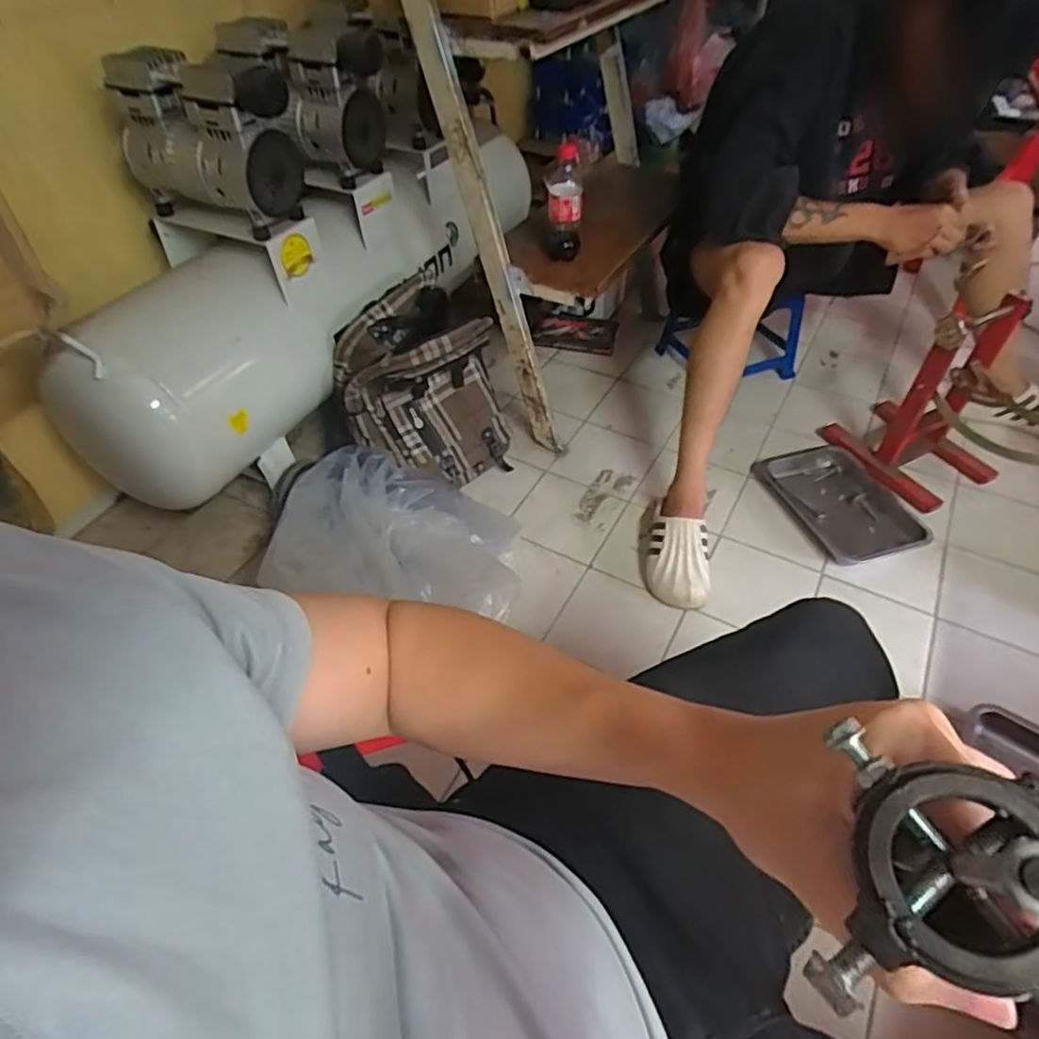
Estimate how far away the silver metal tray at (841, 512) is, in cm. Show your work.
Edges: (752, 465), (931, 540)
Real span ≈ 40.6 cm
Apparent span = √((931 - 752)² + (540 - 465)²) = 194 px
Focal length ≈ 640 px
Distance from the camera = focal length · real span / apparent span = 640 · 40.6 / 194 = 133.9 cm
